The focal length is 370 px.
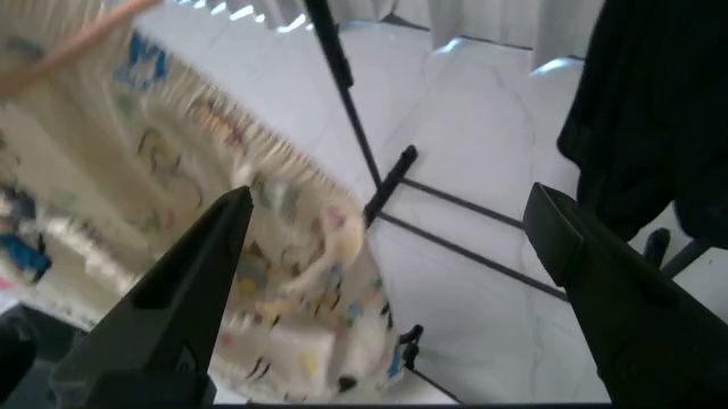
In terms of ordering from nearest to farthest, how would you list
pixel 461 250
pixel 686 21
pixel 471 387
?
pixel 686 21, pixel 471 387, pixel 461 250

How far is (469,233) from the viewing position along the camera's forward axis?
106.9cm

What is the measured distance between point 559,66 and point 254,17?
1.611 m

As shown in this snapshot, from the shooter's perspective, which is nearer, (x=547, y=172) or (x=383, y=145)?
(x=547, y=172)

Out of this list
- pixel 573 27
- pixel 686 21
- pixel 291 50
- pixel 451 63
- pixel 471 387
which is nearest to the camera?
pixel 686 21

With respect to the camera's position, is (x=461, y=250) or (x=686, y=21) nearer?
(x=686, y=21)

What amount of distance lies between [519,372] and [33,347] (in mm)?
898

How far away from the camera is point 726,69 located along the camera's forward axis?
0.299m

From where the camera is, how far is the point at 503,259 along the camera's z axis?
3.289ft

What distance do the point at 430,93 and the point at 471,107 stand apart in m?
0.176

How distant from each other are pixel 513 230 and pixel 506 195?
0.119 metres

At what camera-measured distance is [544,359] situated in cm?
85.8

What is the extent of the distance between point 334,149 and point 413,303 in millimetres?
653

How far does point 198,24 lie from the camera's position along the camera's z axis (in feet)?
7.211

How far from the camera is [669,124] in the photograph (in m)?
0.388

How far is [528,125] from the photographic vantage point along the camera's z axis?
3.987ft

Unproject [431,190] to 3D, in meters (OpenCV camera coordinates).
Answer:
(0.225, -0.047, 1.174)

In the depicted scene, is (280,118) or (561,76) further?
(280,118)

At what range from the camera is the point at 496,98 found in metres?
1.313

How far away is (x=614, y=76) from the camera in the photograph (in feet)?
1.536

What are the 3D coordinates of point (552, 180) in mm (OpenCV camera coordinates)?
(570, -74, 1090)

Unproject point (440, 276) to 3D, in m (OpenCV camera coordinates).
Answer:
(0.222, 0.200, 1.024)

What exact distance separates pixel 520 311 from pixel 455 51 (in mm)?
1061
